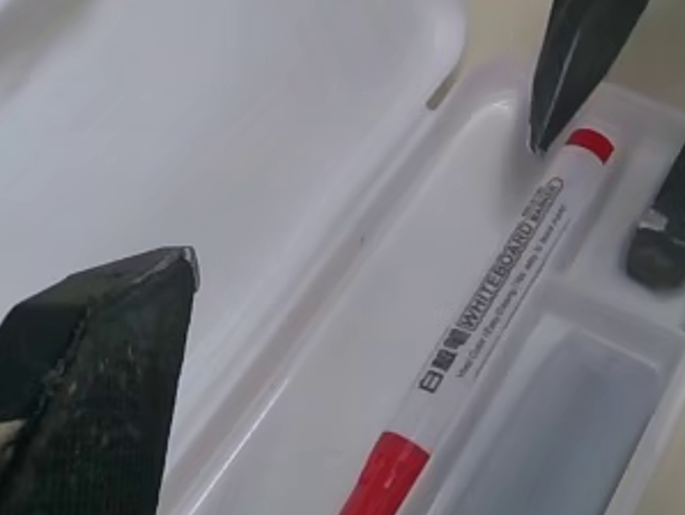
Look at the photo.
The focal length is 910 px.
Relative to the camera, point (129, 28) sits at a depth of 19.9 centimetres.
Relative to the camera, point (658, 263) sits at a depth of 21.9 centimetres.
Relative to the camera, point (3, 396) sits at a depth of 7.0 centimetres.
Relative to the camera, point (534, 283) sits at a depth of 23.0 centimetres.
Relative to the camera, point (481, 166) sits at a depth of 26.5 centimetres.
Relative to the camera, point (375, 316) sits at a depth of 24.2 centimetres.
